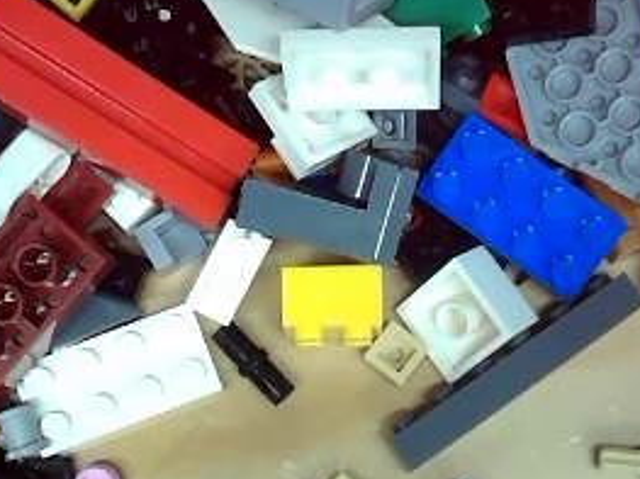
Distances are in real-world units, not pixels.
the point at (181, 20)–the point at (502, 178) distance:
0.099 meters
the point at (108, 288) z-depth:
0.239 meters
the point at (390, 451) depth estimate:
0.231 meters
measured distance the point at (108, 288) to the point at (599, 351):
0.140 meters
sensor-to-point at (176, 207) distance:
0.224 meters
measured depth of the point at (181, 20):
0.248 meters
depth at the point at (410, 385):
0.238 meters
